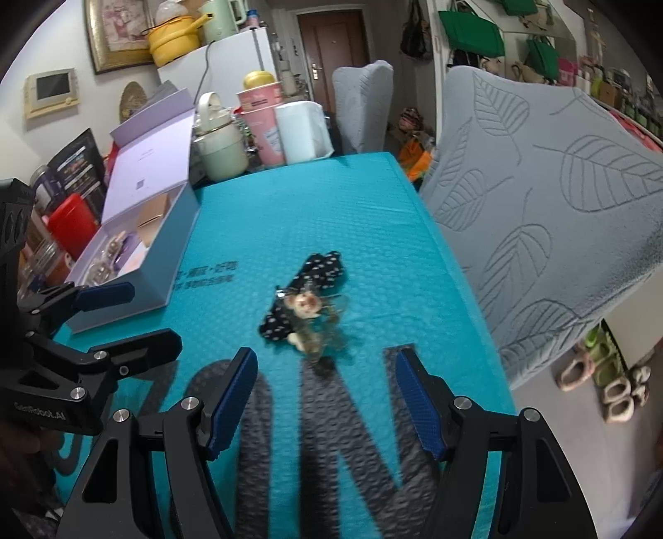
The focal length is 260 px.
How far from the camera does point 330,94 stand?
302.4cm

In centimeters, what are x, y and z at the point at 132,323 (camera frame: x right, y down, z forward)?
(-22.9, 4.8, 23.6)

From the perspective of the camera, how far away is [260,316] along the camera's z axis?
0.218 meters

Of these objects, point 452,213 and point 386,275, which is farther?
point 452,213

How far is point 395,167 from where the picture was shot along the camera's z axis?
36.2 cm

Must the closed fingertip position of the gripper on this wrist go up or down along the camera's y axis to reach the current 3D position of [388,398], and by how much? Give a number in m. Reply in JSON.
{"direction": "down", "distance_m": 0.040}

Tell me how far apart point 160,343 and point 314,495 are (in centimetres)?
12.5

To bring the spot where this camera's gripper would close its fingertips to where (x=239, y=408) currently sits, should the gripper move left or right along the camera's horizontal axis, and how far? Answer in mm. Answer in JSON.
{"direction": "left", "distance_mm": 36}

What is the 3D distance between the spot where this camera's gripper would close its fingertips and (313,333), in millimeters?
42

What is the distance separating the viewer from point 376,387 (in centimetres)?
16.1

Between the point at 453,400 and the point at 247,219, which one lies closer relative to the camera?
the point at 453,400

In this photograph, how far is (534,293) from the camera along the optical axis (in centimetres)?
17.8

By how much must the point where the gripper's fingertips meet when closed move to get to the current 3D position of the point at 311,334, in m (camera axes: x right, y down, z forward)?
(-0.011, -0.002, 0.040)

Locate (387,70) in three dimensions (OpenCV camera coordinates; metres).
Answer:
(0.136, -0.476, 0.412)

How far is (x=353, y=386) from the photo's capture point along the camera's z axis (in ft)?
0.540

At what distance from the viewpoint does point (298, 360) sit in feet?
0.608

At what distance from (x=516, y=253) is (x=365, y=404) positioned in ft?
0.701

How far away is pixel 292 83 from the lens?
1.344 metres

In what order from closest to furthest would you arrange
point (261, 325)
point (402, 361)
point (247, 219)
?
point (402, 361), point (261, 325), point (247, 219)

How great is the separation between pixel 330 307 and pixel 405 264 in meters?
0.093

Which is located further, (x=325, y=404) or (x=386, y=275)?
(x=386, y=275)

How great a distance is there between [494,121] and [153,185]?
55.7 centimetres

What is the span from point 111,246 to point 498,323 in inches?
21.35

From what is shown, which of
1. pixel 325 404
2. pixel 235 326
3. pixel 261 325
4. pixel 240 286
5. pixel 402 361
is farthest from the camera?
pixel 240 286

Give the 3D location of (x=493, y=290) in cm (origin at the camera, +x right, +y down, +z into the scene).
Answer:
(18.5, 0.8, 24.0)

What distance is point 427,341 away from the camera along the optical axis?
0.174m

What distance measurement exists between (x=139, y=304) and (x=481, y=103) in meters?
0.538
